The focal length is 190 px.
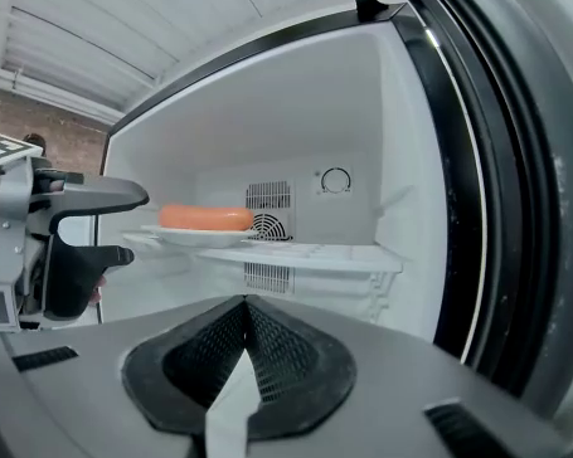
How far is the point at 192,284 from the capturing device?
1.226 feet

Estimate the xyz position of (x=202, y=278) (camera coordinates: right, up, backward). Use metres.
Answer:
(-0.176, -0.111, -0.379)

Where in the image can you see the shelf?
[320,256]

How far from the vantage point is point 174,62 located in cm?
134.9

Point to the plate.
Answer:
(200, 235)

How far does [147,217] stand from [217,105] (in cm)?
23.4

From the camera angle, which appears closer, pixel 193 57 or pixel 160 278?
pixel 160 278

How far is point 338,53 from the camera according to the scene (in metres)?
0.10

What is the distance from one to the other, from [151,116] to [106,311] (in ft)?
0.98

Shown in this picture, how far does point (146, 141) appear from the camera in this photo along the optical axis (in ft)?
0.68

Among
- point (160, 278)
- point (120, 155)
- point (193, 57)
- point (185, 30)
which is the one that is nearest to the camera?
point (120, 155)

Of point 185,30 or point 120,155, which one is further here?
point 185,30

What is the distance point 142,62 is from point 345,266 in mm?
2619

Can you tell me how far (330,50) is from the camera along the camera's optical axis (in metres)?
0.10

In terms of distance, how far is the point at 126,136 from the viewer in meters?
0.19

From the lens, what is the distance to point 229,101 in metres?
0.15

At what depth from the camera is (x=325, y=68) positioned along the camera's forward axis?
118mm

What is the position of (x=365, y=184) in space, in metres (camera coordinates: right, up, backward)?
(0.118, 0.063, -0.275)

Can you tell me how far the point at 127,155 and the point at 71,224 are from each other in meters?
2.36
